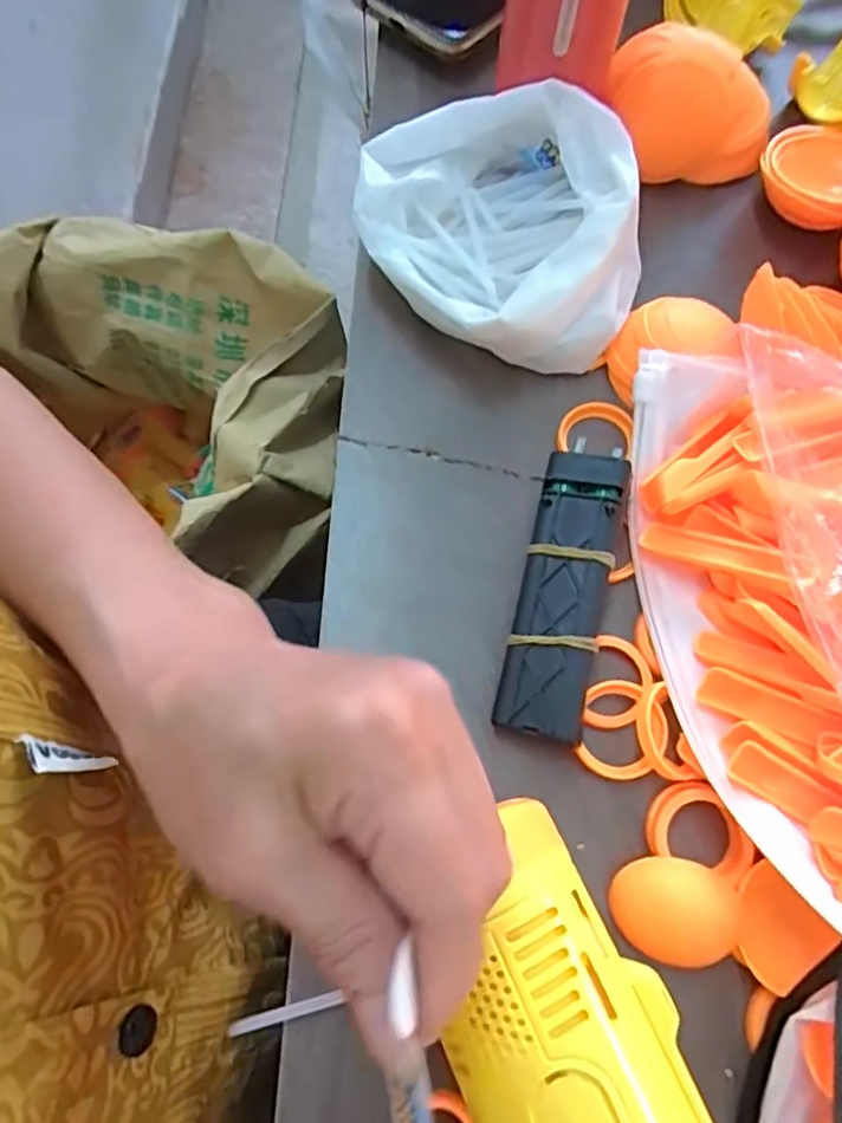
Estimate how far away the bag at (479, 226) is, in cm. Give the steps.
Endpoints: (545, 80), (545, 375)
Physical span ≈ 12.6 cm
Apparent span = 375 - 80 = 295 px
Focal length ≈ 720 px
Depth = focal length * physical span / apparent span = 720 * 12.6 / 295 = 30.8 cm
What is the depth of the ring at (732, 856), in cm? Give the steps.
Endpoints: (648, 809), (756, 853)
Physical span ≈ 4.1 cm
Apparent span = sqrt((756 - 648)^2 + (853 - 809)^2) = 117 px
Depth = focal length * physical span / apparent span = 720 * 4.1 / 117 = 25.2 cm
